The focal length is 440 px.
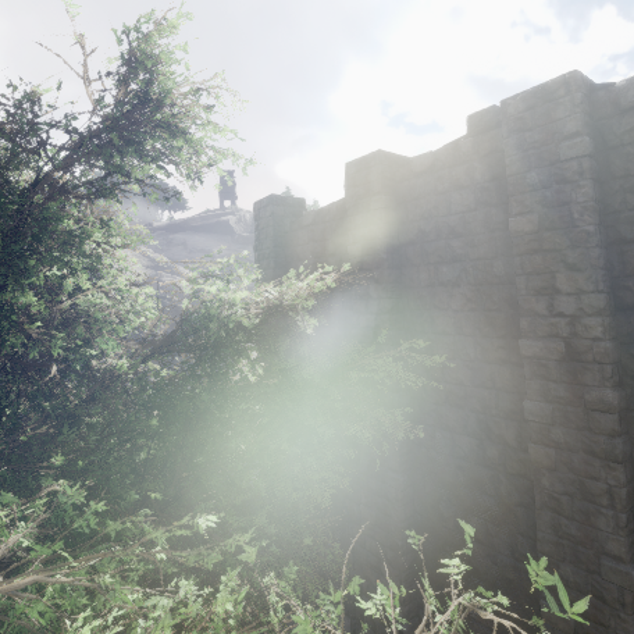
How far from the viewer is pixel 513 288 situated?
751cm

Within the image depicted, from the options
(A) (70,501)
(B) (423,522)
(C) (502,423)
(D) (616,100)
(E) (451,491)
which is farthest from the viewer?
(B) (423,522)

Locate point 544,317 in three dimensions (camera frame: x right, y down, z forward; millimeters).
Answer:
(3557, -9, 6703)

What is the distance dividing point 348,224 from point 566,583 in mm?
7820

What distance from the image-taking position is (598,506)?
6.28m

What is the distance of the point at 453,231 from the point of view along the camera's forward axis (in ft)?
27.8

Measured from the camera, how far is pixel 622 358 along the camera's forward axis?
620cm

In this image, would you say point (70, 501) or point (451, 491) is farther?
point (451, 491)

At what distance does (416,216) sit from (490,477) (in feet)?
17.3

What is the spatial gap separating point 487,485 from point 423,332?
3059 mm

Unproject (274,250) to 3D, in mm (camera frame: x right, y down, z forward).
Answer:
(-1246, -2087, 13659)

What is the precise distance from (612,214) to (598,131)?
51.2 inches

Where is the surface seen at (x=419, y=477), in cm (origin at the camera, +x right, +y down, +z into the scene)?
(220, 333, 960)

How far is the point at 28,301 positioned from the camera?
3.57 m

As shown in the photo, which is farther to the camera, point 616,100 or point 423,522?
point 423,522

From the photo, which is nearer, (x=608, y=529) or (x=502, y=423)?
(x=608, y=529)

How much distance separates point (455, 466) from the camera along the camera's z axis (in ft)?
28.9

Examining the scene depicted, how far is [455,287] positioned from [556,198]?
2.63m

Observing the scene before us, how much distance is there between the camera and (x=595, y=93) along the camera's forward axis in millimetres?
6164

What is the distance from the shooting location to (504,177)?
750cm

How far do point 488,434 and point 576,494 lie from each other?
180 cm

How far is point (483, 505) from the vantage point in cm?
831

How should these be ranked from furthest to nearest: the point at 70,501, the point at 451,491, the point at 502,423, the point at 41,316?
1. the point at 451,491
2. the point at 502,423
3. the point at 41,316
4. the point at 70,501
